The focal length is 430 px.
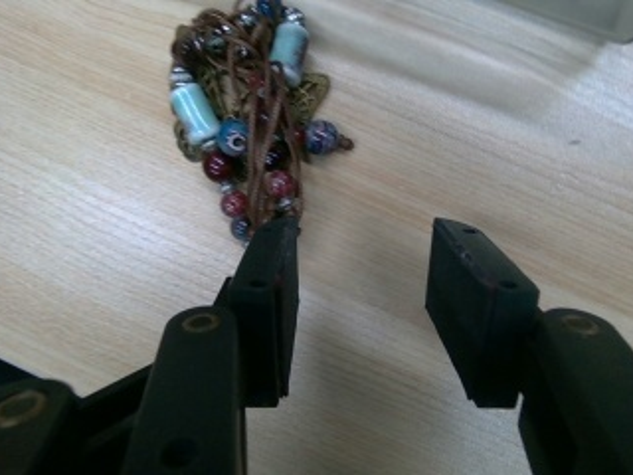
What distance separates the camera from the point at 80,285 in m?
0.14

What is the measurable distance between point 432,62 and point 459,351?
0.08m

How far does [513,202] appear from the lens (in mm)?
121

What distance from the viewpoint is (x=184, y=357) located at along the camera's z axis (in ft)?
0.21

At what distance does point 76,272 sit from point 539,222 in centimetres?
14.1

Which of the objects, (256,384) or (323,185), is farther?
(323,185)

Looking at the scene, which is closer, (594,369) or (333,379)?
(594,369)

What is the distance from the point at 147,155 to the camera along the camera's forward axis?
132 millimetres

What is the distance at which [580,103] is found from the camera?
11.7cm

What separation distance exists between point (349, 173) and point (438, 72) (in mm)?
38

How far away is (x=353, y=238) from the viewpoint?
0.417 feet

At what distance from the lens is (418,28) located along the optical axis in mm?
121

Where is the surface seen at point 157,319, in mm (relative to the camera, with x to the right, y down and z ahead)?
(-50, 26, 135)

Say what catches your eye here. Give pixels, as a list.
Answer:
- beaded bracelet [248,109]

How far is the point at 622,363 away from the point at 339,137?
8.6cm

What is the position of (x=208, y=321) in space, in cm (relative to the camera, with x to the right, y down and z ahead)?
(-1.8, 1.4, 7.2)

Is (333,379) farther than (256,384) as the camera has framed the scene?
Yes

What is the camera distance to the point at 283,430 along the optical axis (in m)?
0.13
